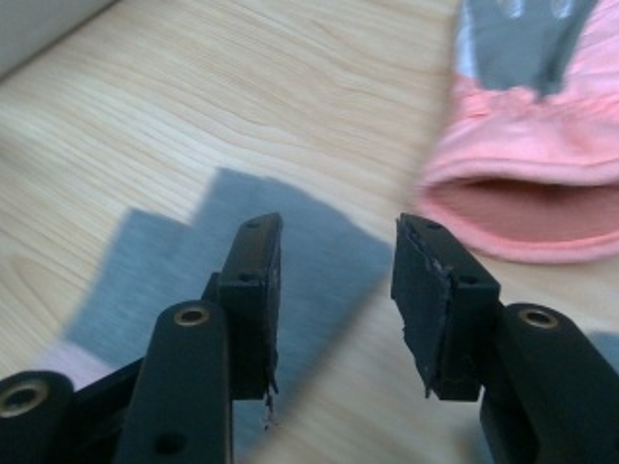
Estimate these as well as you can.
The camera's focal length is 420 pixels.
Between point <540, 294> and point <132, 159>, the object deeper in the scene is point <132, 159>.
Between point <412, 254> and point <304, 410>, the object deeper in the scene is point <304, 410>.
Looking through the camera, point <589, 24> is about 20.3 cm away.
